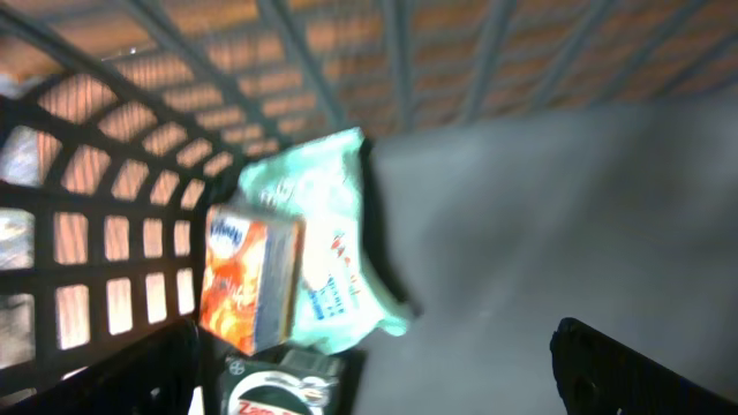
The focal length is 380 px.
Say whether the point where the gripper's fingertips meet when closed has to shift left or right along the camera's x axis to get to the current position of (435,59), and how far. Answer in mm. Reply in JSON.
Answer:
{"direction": "right", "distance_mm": 27}

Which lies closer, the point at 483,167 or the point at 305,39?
the point at 305,39

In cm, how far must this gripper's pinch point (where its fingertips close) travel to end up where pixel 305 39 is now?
10.2

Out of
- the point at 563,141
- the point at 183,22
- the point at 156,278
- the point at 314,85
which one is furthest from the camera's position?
the point at 563,141

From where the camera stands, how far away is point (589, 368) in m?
0.075

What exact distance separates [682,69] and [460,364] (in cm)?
19.8

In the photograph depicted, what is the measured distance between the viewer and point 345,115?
0.197 meters

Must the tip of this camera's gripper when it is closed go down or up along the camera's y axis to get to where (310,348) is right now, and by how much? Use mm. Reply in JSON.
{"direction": "down", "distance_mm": 49}

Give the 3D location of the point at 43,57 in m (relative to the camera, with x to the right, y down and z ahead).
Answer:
(-0.105, -0.048, 0.118)

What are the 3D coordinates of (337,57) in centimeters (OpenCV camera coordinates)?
(-1.3, -5.8, 14.4)

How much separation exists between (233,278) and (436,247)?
120 mm

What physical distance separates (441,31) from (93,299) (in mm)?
188

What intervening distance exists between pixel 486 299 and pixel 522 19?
156 millimetres

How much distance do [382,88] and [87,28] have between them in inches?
4.30

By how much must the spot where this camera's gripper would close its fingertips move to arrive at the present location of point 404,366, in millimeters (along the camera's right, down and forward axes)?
(21, 63, 134)

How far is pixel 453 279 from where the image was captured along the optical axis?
23.1 cm

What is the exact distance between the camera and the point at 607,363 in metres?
0.071

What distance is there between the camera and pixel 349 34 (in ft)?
0.434

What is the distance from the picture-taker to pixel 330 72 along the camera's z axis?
15.5 cm

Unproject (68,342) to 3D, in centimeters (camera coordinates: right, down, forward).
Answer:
(-12.7, 5.7, 15.5)

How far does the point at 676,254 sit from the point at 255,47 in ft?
0.818

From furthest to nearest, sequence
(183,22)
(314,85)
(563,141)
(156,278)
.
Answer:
(563,141) > (156,278) > (314,85) > (183,22)

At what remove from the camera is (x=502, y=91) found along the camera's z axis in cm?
18.9

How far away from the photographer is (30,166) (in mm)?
140

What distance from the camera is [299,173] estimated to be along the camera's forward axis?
0.219 meters

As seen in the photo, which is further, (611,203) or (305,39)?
(611,203)
